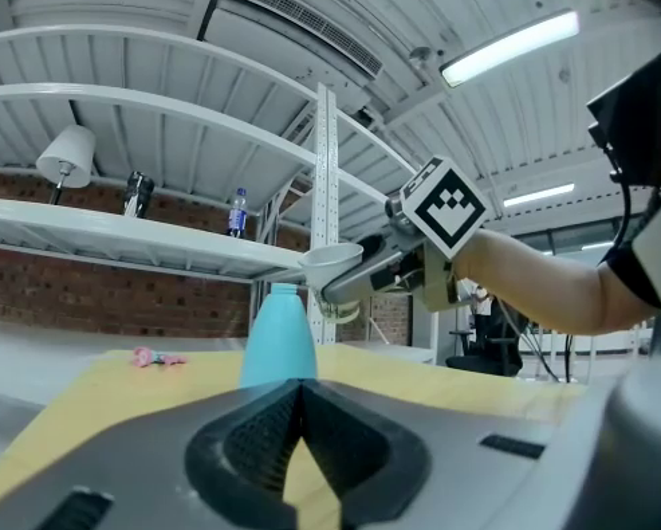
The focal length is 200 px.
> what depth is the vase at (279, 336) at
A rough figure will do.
Roughly 170 mm.
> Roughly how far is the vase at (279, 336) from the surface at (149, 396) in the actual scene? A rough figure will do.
Best guess: 182 mm.
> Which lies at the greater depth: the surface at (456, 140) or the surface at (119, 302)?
My answer is the surface at (456, 140).
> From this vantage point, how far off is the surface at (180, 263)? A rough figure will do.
Somewhere near 764 mm.
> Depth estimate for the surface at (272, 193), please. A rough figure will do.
I'd estimate 1016 mm.
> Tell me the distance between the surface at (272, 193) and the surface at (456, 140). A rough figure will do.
I get 2527 mm.
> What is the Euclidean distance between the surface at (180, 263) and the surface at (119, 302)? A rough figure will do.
~410 mm
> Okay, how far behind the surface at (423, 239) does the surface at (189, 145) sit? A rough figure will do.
Estimated 447 mm.
